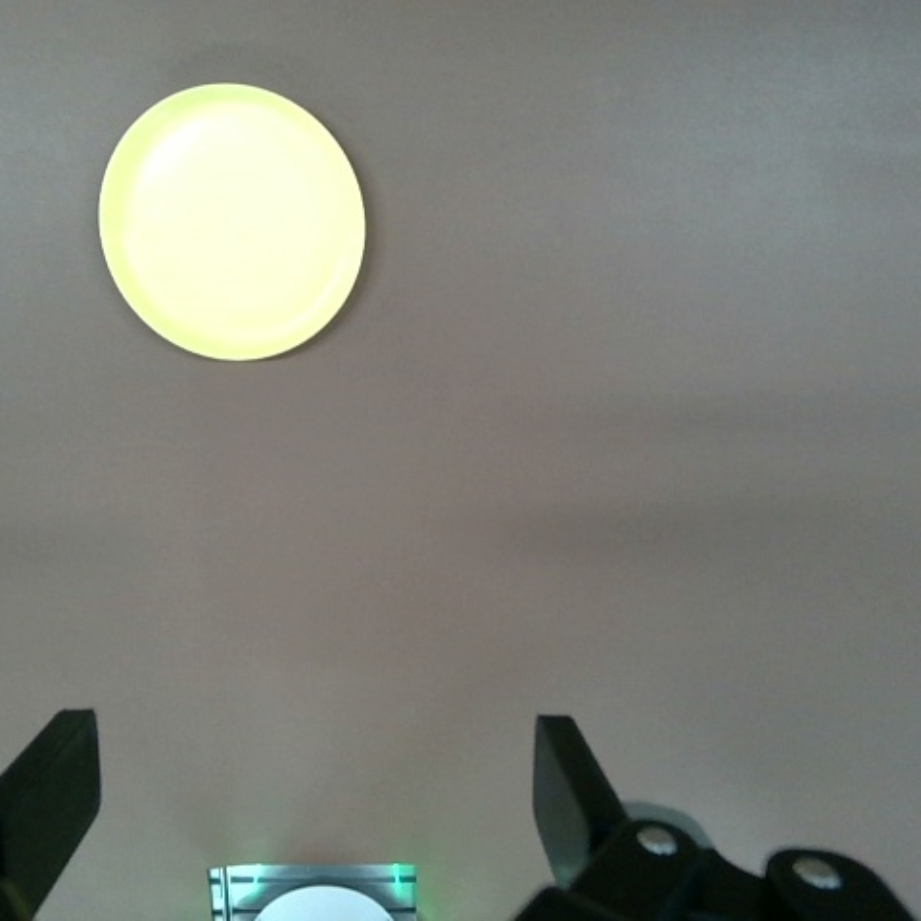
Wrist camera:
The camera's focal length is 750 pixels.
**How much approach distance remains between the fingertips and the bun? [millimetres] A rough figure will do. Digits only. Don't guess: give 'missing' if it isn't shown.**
missing

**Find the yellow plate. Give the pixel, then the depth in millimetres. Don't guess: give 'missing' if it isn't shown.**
[231, 219], 527 millimetres

